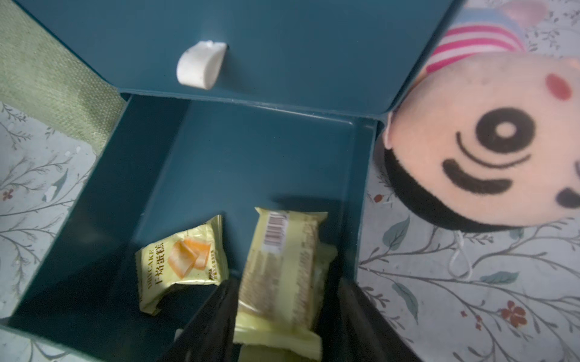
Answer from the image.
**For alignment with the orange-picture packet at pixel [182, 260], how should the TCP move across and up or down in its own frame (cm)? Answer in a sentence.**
You'd move 8.0cm left and 3.2cm down.

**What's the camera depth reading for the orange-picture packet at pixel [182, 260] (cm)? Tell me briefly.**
15.2cm from the camera.

